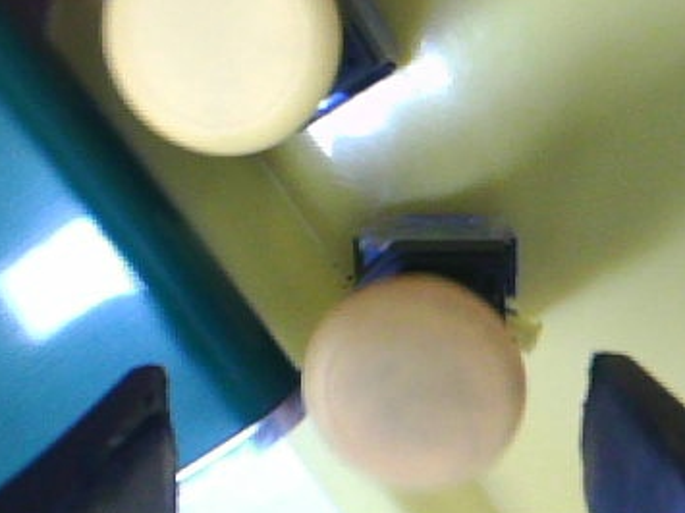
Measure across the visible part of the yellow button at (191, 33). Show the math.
Physical size ≈ 3.9 cm
Edge pixels: (105, 33), (340, 33)
Apparent size = 340 - 105 = 235 px
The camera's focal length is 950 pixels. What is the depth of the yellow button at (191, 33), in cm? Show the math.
Distance = focal length · physical size / apparent size = 950 · 3.9 / 235 = 15.8 cm
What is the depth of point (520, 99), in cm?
22.6
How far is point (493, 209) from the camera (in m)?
0.231
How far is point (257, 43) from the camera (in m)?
0.153
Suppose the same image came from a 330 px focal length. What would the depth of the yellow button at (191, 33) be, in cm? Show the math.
Distance = focal length · physical size / apparent size = 330 · 3.9 / 235 = 5.5 cm
